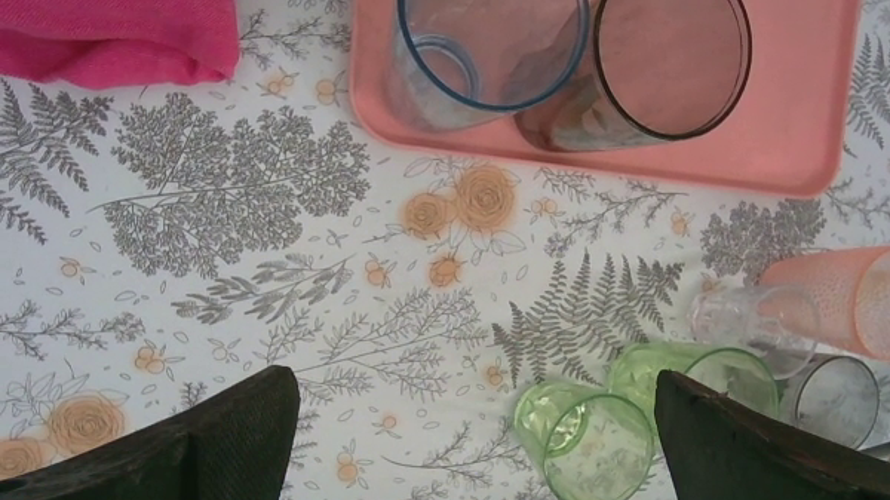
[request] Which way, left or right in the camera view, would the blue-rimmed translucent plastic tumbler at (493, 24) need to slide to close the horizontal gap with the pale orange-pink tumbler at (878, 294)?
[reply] Right
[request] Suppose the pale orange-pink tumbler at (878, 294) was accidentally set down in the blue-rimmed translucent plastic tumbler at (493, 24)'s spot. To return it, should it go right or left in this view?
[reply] Right
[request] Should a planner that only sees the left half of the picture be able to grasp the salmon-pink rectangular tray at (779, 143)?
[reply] No
